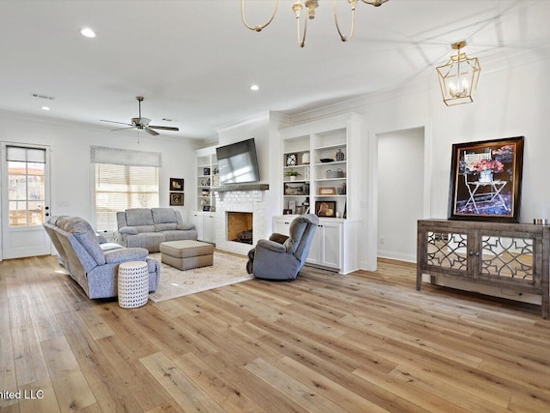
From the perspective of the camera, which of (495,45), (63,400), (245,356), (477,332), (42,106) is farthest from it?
(42,106)

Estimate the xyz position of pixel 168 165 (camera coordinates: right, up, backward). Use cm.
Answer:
(-295, 113, -832)

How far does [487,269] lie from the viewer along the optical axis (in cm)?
353

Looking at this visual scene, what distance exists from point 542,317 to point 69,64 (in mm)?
6141

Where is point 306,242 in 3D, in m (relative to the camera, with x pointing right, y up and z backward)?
(0.48, -0.54, -4.59)

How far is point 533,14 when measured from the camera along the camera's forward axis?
286 cm

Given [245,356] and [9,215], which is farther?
[9,215]

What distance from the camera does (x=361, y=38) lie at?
325cm

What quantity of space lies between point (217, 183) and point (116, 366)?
20.0 ft

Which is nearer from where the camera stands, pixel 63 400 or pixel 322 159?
pixel 63 400

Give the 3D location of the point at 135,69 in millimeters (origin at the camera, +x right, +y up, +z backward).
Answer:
(-1829, 1804, -3934)

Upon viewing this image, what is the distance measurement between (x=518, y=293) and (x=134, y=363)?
423cm

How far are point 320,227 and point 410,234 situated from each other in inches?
76.9

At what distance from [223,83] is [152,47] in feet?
4.18

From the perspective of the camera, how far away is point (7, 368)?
2176 millimetres

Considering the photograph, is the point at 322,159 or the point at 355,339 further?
the point at 322,159

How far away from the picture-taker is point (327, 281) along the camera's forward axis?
451cm

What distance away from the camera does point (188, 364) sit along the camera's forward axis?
89.2 inches

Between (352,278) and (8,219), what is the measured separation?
6732 millimetres

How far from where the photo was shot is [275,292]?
3999mm

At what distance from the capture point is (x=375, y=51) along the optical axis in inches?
140

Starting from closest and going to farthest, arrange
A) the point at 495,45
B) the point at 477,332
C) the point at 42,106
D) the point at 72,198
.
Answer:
the point at 477,332
the point at 495,45
the point at 42,106
the point at 72,198

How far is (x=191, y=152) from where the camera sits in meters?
8.83
